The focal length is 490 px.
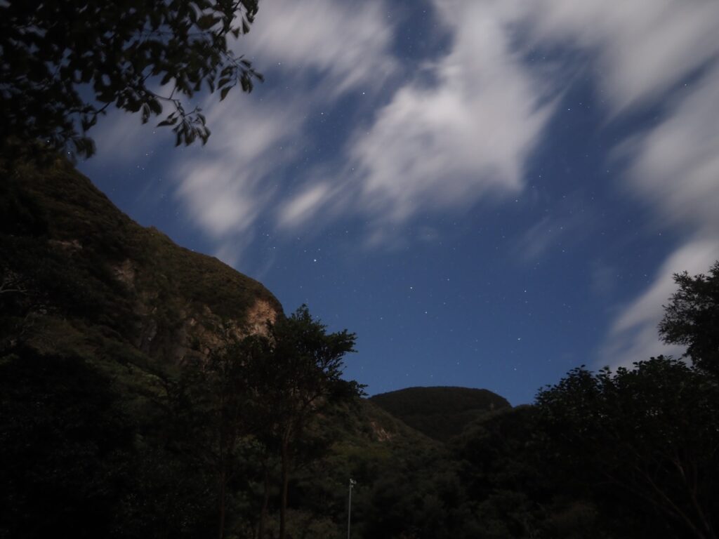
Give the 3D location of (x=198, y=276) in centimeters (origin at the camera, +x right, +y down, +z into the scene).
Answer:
(-2116, 97, 6412)

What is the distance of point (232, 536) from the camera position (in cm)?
2116

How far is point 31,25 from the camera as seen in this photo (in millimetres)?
3127

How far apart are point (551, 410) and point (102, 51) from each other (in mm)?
14724

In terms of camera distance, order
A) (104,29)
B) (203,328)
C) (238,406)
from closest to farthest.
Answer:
(104,29)
(238,406)
(203,328)

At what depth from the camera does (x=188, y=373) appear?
770 inches

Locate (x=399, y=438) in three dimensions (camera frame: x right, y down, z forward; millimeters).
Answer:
(5683, 23771, 68750)

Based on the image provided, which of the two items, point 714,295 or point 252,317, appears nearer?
point 714,295

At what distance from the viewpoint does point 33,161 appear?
4004mm

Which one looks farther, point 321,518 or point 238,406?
point 321,518

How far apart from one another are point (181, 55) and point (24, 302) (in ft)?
59.0

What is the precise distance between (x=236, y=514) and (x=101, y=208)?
3992 centimetres

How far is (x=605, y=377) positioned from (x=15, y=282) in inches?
770

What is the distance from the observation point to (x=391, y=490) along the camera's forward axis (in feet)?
97.2

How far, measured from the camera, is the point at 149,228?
6638cm

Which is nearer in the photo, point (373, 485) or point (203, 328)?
point (373, 485)

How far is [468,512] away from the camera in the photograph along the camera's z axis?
94.6 ft

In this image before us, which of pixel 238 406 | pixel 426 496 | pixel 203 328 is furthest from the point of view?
pixel 203 328

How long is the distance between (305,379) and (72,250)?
30.1 metres

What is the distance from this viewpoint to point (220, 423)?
19094mm

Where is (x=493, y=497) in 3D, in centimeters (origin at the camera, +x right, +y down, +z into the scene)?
(873, 1492, 3188)

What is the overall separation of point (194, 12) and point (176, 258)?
65.9 metres

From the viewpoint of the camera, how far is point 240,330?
5947 cm
